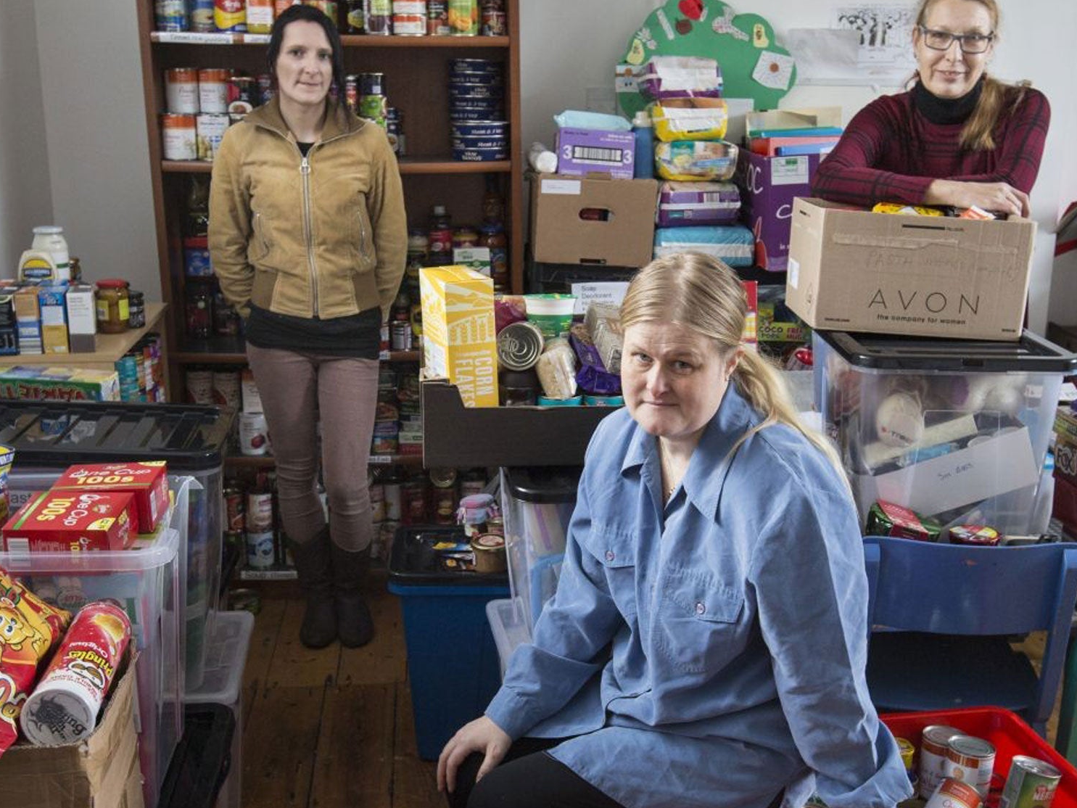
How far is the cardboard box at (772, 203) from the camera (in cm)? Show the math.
Edges: (783, 155), (763, 270)
Actual span ~ 32.3 cm
Span in pixels = sqrt((783 - 763)**2 + (270 - 155)**2) = 117 px
Focal length ~ 1260 px
Distance = focal length * actual span / span in pixels = 1260 * 32.3 / 117 = 347.8 cm
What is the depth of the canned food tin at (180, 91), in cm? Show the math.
Edges: (182, 68), (182, 114)
Actual span ~ 12.8 cm
Span in pixels = 114 - 68 = 46 px
Distance = focal length * actual span / span in pixels = 1260 * 12.8 / 46 = 350.6 cm
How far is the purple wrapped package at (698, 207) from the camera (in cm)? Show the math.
Edges: (657, 204), (741, 204)
Actual span ~ 23.8 cm
Span in pixels = 741 - 657 = 84 px
Distance = focal length * actual span / span in pixels = 1260 * 23.8 / 84 = 357.0 cm
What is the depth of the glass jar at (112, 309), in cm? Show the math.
Edges: (110, 278), (113, 333)
Actual span ~ 13.5 cm
Span in pixels = sqrt((113 - 110)**2 + (333 - 278)**2) = 55 px
Distance = focal length * actual span / span in pixels = 1260 * 13.5 / 55 = 309.3 cm
